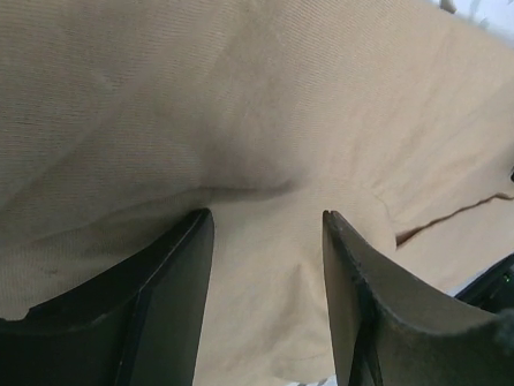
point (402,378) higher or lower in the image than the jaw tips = lower
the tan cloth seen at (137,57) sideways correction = 3 centimetres left
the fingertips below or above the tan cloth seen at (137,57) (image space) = below
